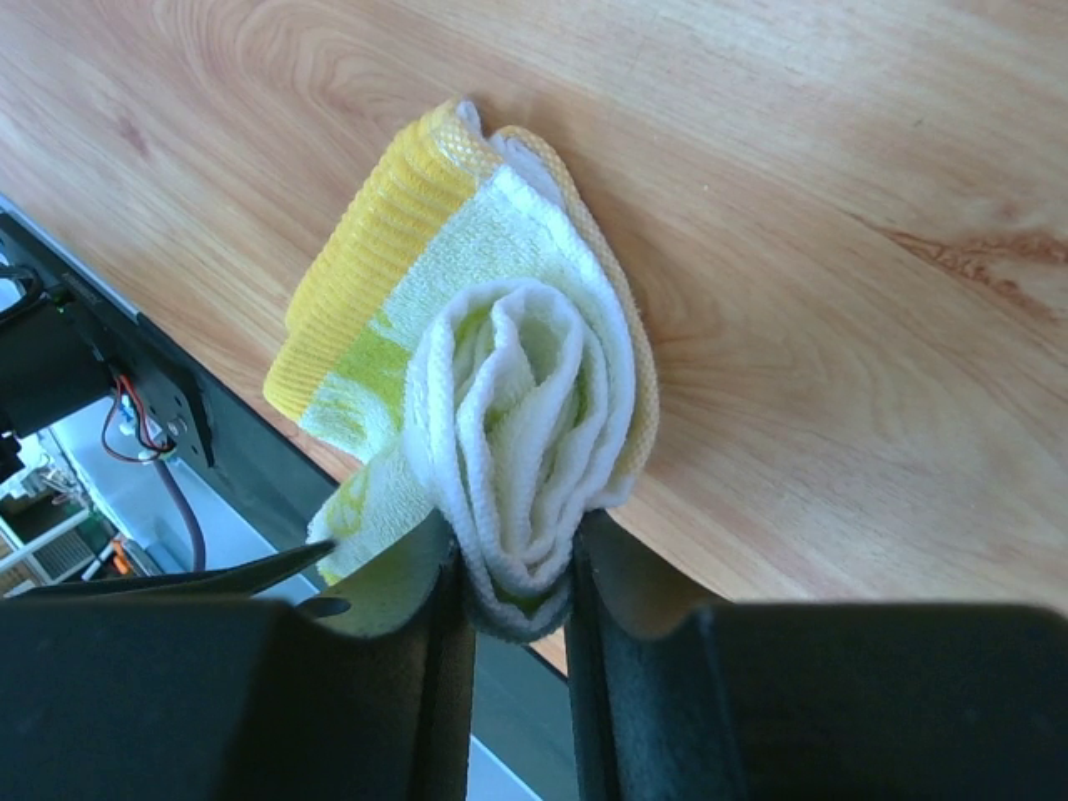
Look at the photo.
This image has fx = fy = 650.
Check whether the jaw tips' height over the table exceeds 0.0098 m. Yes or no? yes
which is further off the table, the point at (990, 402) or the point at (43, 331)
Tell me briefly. Of the point at (990, 402) and the point at (43, 331), the point at (43, 331) is higher.
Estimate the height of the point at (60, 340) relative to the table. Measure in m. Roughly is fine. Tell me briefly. Measured up from the table, the point at (60, 340) is at 0.03 m.
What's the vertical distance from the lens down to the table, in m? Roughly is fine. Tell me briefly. The camera is 0.10 m above the table.
